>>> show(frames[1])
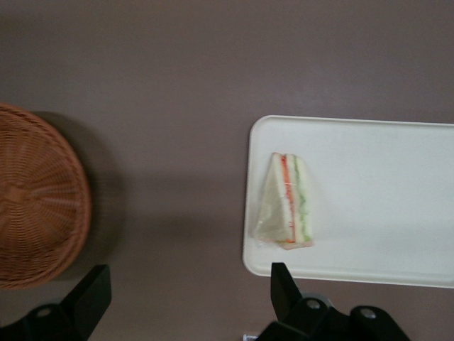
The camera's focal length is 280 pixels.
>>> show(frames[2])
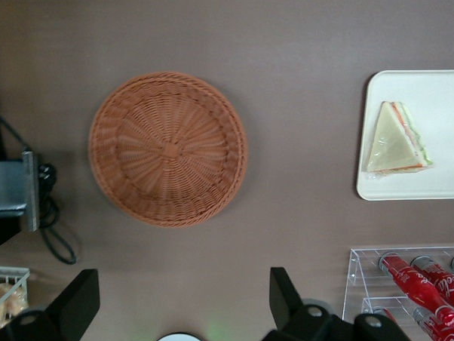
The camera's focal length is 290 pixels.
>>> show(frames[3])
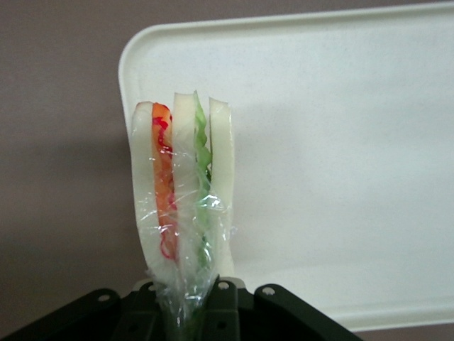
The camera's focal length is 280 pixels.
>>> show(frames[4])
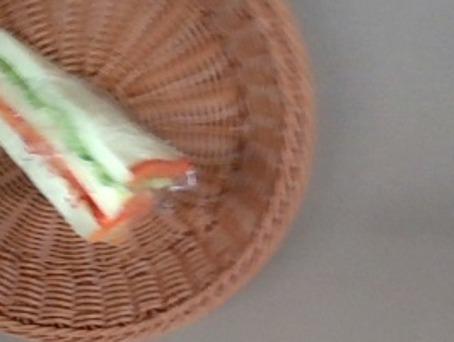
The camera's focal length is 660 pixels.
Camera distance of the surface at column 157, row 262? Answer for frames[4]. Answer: 18.4 inches
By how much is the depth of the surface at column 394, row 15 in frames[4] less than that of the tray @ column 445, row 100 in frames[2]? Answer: 5.4 inches
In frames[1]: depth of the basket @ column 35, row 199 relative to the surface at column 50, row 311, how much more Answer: 14.0 inches
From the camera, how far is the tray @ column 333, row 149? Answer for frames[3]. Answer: 8.7 inches
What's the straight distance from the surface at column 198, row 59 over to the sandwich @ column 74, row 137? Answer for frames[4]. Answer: 4.4 inches
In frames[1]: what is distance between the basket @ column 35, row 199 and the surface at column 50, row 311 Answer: 17.3 inches
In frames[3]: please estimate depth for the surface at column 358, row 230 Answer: 9.4 inches
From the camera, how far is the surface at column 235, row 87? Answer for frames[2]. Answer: 22.3 inches
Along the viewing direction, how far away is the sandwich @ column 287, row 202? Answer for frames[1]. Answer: 15.6 inches
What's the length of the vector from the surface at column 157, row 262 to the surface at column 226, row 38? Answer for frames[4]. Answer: 6.2 inches
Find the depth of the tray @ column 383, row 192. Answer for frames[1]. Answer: 17.4 inches
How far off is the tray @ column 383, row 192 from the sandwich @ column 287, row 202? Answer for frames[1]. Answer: 6.7 inches
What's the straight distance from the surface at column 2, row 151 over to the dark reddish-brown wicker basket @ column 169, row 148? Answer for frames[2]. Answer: 13.3 inches
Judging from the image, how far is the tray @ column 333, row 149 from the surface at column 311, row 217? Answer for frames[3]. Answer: 2.4 inches
